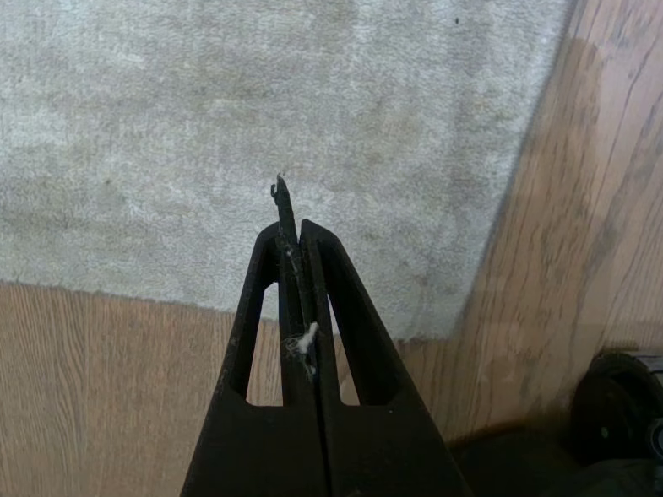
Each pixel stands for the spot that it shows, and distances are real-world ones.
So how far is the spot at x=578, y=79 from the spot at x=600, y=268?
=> Approx. 17.2 cm
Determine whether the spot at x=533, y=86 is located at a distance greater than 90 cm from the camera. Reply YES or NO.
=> NO
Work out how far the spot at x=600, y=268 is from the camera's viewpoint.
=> Approx. 53.8 cm
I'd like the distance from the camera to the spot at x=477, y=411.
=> Approx. 58.7 cm
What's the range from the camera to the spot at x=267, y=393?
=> Approx. 55.3 cm
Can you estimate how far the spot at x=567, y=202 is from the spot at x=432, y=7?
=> Approx. 20.6 cm
